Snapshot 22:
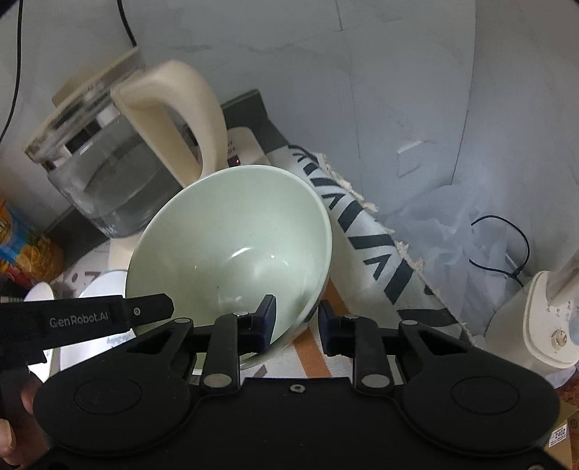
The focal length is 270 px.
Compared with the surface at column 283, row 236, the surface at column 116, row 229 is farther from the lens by 2.8 cm.
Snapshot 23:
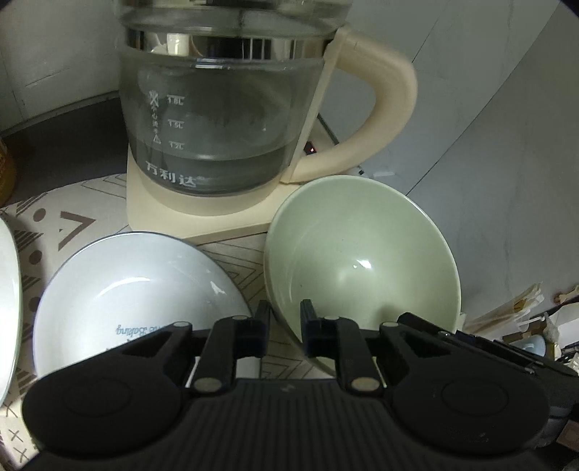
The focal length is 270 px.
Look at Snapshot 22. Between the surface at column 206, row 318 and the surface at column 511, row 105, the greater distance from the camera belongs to the surface at column 511, row 105.
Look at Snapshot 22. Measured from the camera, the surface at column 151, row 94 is 14.9 cm away.
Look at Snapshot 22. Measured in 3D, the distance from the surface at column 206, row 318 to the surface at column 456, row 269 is 68.1 cm.
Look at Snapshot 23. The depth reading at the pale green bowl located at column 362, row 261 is 22.9 cm.
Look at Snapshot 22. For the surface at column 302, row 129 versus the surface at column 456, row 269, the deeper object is the surface at column 456, row 269.
